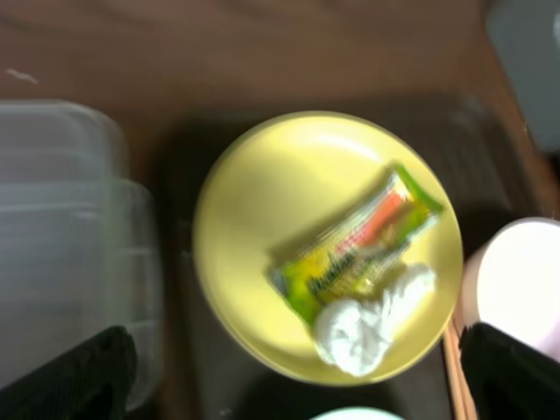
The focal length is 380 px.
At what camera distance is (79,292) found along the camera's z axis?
0.760 ft

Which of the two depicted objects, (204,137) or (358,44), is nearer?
(204,137)

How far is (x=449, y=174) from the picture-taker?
311 mm

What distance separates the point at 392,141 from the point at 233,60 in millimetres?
144

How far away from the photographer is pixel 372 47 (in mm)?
343

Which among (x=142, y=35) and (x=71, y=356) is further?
(x=142, y=35)

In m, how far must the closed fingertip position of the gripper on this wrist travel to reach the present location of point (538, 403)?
0.053

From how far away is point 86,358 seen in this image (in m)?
0.076

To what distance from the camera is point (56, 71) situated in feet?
0.916

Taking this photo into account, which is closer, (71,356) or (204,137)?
(71,356)

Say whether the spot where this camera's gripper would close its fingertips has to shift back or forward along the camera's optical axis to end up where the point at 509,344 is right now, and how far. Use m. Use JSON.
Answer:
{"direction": "back", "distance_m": 0.019}

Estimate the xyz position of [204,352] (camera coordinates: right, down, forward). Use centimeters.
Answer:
(-4.6, 8.8, 23.4)

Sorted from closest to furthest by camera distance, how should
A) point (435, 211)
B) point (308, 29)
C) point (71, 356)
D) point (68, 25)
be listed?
point (71, 356) → point (435, 211) → point (68, 25) → point (308, 29)

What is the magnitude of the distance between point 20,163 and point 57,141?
0.086 metres

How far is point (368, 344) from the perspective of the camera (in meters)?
0.223

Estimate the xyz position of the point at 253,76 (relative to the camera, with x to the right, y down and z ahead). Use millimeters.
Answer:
(-21, -108, 308)

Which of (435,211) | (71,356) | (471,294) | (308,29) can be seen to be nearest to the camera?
(71,356)

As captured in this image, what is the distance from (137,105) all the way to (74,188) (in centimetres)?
7.6

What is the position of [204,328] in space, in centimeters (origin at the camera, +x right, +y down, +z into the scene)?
(-4.7, 7.4, 23.8)

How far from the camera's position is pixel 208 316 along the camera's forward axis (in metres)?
0.241

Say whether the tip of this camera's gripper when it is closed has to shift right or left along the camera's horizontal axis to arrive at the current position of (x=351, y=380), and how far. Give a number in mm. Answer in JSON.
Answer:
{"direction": "right", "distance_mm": 40}

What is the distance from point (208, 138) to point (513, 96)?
29.4 cm

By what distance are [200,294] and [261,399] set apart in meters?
0.075

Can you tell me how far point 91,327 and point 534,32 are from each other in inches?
16.72

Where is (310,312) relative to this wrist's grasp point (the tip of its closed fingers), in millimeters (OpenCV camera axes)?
(17, 31, 145)

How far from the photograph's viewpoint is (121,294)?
0.235 meters

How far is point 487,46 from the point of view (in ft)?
1.216
